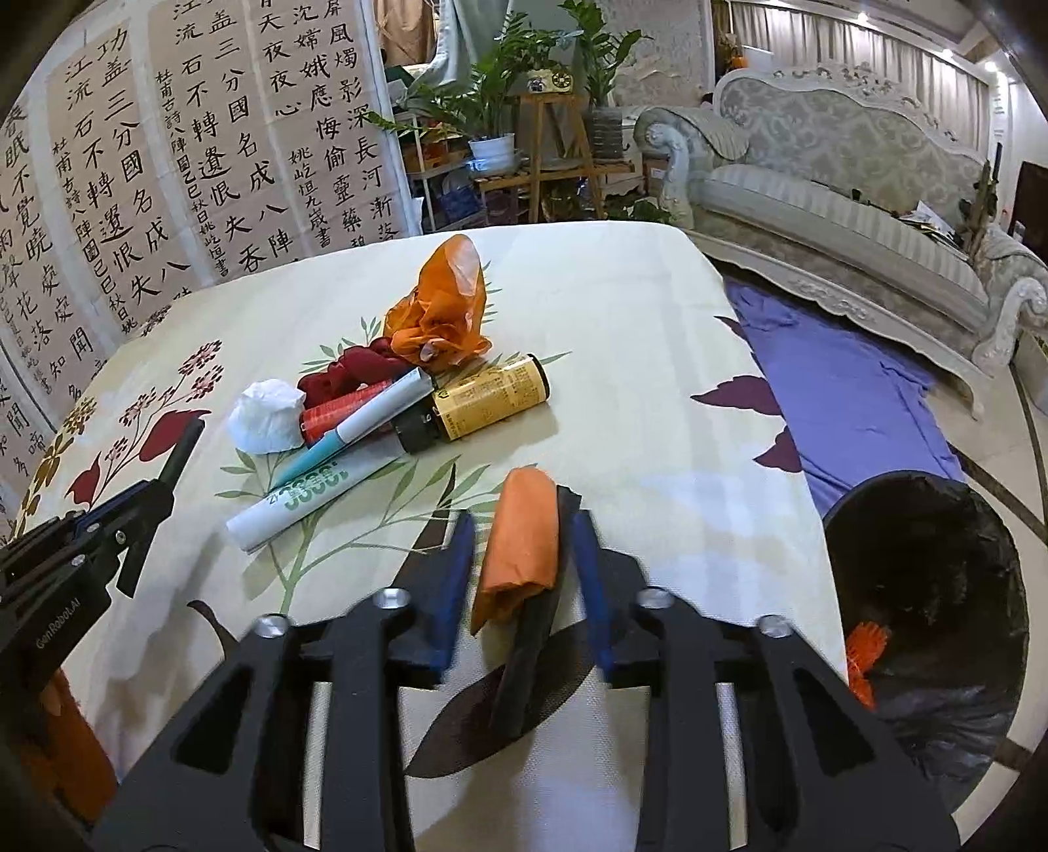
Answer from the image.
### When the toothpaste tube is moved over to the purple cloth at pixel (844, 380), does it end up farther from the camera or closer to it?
farther

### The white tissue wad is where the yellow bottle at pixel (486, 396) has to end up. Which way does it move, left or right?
left

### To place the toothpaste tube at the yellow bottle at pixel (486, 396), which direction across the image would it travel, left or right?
right

